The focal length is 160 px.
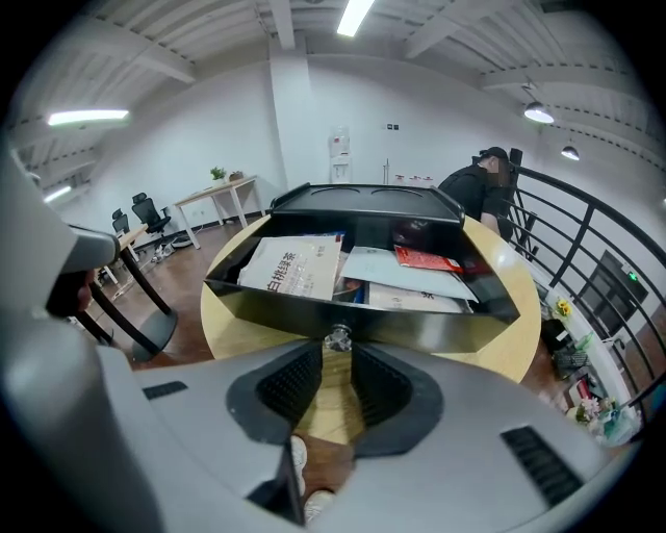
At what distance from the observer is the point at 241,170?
7.179 feet

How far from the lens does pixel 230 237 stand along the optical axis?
2.07 meters

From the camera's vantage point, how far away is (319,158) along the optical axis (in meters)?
2.25

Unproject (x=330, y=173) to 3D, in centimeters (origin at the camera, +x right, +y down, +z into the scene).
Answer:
(-6.4, -150.6, 240.3)

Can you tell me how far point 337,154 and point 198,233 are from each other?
2861mm

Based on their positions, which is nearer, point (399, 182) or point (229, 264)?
point (229, 264)

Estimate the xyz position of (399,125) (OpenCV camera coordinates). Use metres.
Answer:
(1.076, -2.299, 1.999)

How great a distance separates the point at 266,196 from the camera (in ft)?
8.28

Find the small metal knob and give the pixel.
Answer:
[337, 335]

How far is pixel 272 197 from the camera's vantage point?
2.55 meters

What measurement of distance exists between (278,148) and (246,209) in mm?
1210

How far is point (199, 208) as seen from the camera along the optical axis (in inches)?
93.89

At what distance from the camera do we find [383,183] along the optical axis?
2568mm

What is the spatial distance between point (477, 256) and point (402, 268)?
72 millimetres

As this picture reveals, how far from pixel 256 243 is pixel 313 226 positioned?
7.0cm

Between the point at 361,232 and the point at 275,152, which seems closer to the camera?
the point at 361,232

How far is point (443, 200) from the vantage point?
0.569 ft

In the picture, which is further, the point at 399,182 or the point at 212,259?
the point at 399,182
